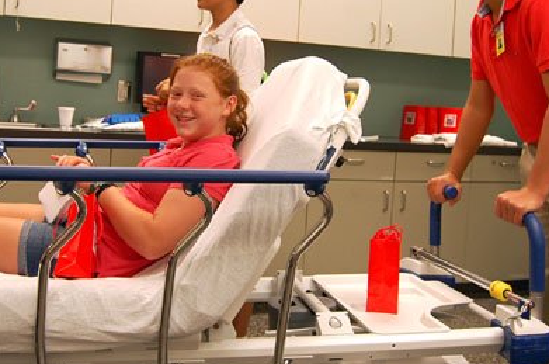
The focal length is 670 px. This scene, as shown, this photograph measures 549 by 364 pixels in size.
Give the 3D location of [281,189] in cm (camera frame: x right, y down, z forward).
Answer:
(1, 1, 137)

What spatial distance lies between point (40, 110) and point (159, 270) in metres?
2.36

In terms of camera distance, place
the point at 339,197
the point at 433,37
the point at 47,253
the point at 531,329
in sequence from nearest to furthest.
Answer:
the point at 47,253 → the point at 531,329 → the point at 339,197 → the point at 433,37

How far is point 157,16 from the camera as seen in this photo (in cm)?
338

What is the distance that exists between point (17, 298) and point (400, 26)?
3214mm

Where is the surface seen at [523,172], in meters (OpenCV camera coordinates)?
(0.76, -0.03, 2.10)

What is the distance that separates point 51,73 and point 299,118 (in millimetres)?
2454

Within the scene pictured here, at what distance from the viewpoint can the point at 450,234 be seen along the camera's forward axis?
12.2ft

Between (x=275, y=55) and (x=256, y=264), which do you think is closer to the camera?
(x=256, y=264)

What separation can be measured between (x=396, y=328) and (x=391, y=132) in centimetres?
301

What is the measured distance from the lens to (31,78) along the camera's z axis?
137 inches

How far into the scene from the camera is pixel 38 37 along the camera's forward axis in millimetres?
3469

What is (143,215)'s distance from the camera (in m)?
1.37

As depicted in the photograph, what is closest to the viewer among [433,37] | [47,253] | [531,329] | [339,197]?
[47,253]

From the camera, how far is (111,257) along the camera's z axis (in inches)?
58.4

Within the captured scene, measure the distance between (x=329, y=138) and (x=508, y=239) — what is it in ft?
8.88

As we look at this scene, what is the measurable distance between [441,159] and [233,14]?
1809 millimetres

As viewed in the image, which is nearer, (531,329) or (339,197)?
(531,329)

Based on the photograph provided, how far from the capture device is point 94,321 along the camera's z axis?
1244mm

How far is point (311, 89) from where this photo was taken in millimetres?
1525

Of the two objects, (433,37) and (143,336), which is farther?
(433,37)

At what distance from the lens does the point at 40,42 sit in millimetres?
3478

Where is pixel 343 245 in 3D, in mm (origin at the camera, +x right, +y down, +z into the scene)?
(349, 319, 3479)
